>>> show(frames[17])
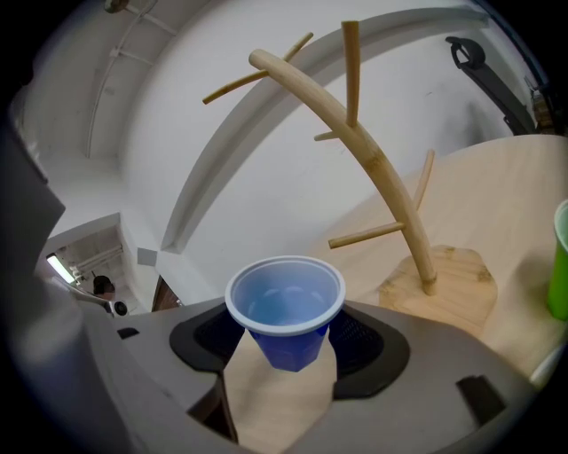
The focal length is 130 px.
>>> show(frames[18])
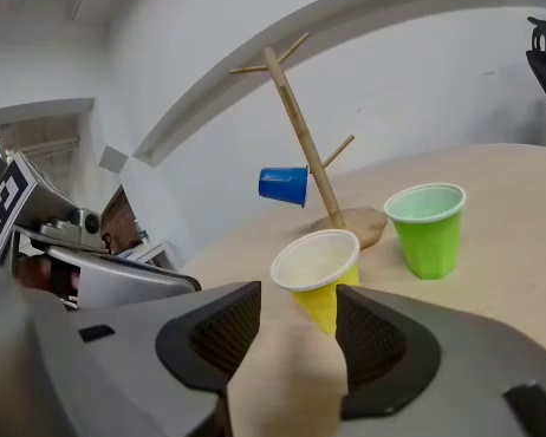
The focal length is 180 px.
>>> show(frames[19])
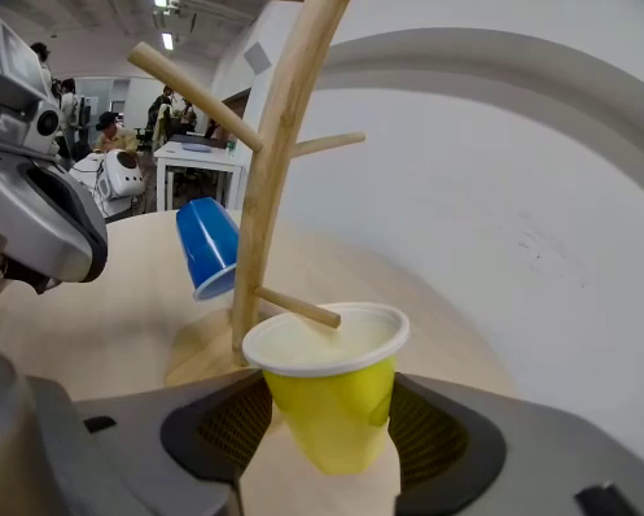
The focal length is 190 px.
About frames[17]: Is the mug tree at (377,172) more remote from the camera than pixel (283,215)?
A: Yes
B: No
B

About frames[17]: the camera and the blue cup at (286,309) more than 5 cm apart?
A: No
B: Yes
B

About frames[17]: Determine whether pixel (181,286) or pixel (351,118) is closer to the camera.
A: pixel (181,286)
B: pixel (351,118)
B

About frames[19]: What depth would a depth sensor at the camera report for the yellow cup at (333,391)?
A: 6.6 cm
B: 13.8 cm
A

